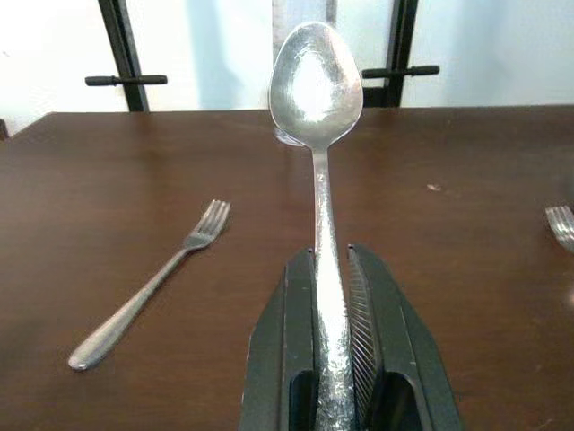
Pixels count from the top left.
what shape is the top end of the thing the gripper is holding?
it's a rounded oval that narrows toward the handle.
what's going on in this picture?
a dark gripper holds a shiny metal spoon upright over a brown table, with a fork lying on the left and part of another at the right edge.
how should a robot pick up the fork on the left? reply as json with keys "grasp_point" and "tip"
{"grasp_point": "middle of the handle", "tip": "close the jaws across the narrow width of the handle and keep clear of the prongs"}
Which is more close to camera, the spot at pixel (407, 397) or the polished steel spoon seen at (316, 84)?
The spot at pixel (407, 397).
